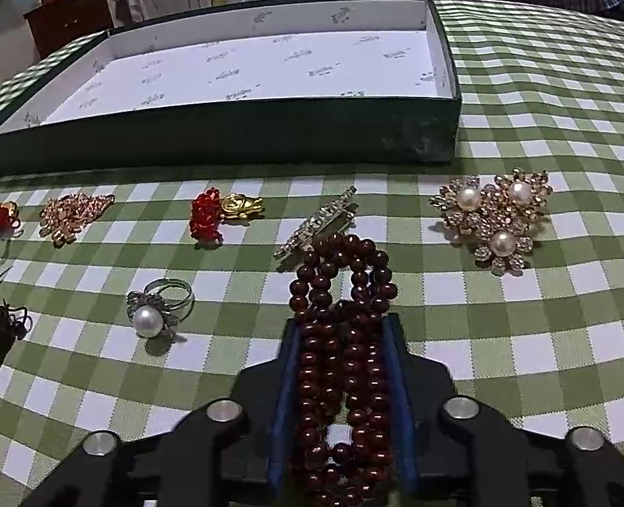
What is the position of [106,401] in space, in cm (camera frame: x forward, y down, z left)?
(12.5, 5.2, 7.1)

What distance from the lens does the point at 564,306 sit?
0.13 m

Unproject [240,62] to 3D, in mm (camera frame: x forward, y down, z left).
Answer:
(300, -149, 59)

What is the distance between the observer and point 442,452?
0.07m

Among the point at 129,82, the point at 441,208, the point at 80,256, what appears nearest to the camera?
the point at 441,208

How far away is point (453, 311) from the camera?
134 mm

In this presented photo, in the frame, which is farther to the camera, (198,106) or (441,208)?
(198,106)

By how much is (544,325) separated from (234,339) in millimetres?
105

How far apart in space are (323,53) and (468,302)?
0.779 ft

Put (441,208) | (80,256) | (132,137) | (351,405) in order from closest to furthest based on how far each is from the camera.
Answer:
(351,405) → (441,208) → (80,256) → (132,137)

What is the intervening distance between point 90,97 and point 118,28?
4.25 inches

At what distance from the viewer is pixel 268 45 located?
320mm

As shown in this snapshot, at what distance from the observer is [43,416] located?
4.75 inches

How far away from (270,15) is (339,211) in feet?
0.86

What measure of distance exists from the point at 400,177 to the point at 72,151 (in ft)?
0.62

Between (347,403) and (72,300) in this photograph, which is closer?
(347,403)

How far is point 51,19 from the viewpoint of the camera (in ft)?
5.17

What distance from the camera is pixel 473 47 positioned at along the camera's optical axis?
28.8 centimetres

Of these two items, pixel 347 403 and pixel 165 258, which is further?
pixel 165 258

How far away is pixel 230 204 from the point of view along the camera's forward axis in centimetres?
17.9

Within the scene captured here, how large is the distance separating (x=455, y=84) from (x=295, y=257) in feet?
0.35

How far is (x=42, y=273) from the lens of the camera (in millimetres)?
171

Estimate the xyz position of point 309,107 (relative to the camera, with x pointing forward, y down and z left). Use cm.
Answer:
(17.0, -6.2, 0.2)
